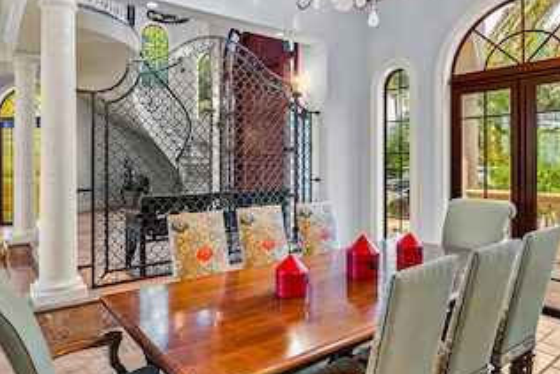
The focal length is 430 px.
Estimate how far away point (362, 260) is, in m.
2.420
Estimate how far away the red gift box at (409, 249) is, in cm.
273.6
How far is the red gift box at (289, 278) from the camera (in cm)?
206.4
